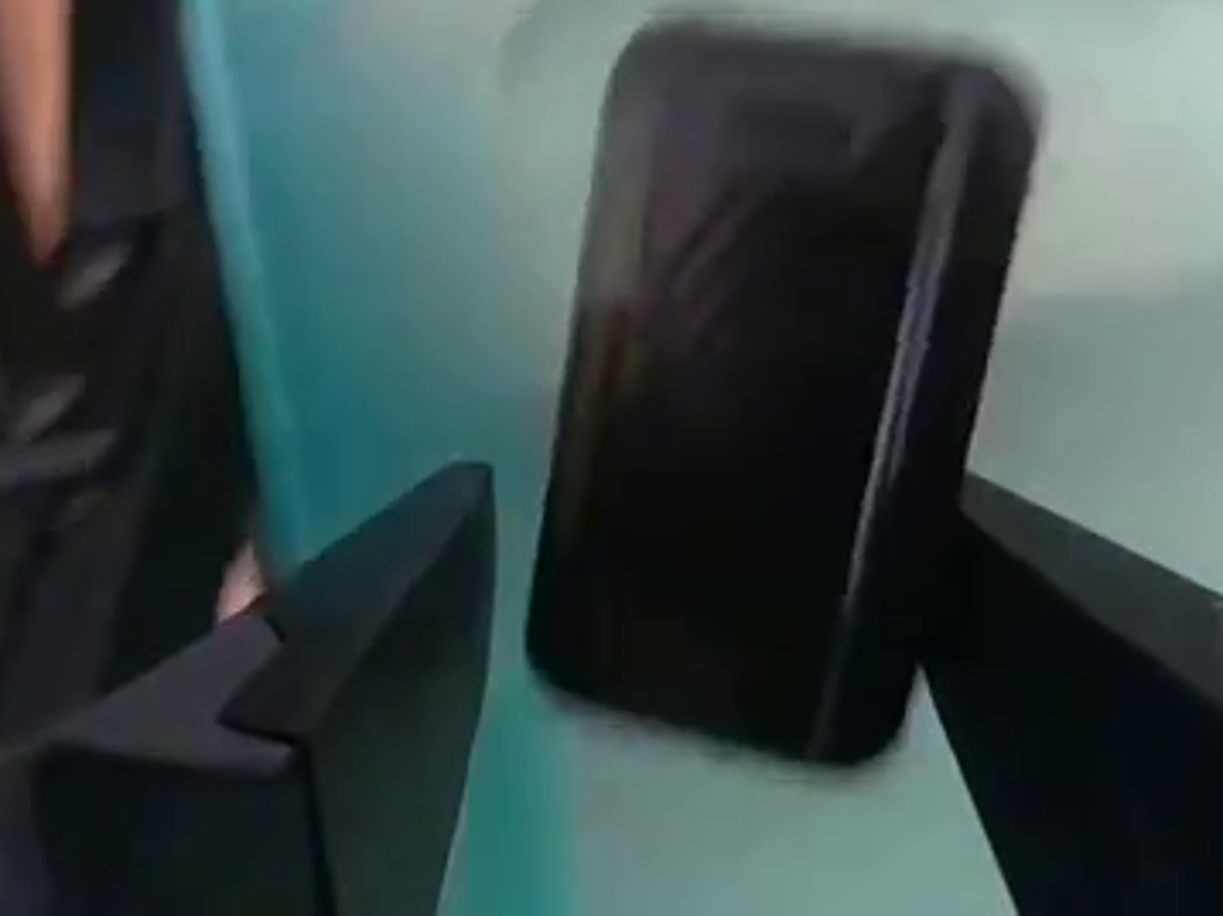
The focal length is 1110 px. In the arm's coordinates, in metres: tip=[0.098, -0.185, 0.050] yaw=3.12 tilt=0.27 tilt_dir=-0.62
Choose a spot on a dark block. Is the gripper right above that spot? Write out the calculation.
Dark block: pixel (773, 384)
Where the gripper would land: (689, 504)
Offset right in the picture ≈ 0.010 m
Offset up in the picture ≈ 0.018 m
Picture right, in the arm's axes = (cos(yaw), sin(yaw)) = (cos(3.12), sin(3.12)) = (-1.000, 0.022)
Picture up, in the arm's axes = (-sin(yaw), cos(yaw)) = (-0.022, -1.000)
Move = offset right × picture right + offset up × picture up = 0.010 × (-1.000, 0.022) + 0.018 × (-0.022, -1.000) = (-0.010, -0.018) m
Target = tip + move = (0.098, -0.185) + (-0.010, -0.018) = (0.088, -0.203) m
Distance to move = √((-0.010)² + (-0.018)²) = 0.021 m
Lined up (within 0.02 m)? 0.021 ≥ 0.02, so no
